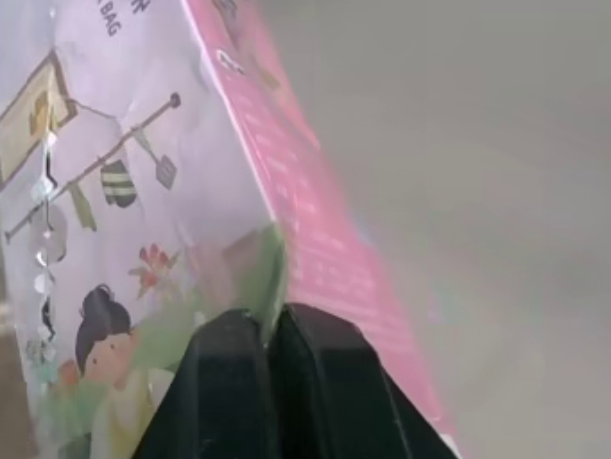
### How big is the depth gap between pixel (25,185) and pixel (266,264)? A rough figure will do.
46 millimetres

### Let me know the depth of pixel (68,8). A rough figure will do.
151 millimetres

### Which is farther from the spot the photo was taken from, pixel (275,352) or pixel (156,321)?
Pixel (156,321)

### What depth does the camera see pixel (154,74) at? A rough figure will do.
130 millimetres

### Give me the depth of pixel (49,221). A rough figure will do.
139 millimetres

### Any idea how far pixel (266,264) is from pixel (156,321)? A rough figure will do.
24 millimetres

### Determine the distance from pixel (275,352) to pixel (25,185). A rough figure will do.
85 millimetres

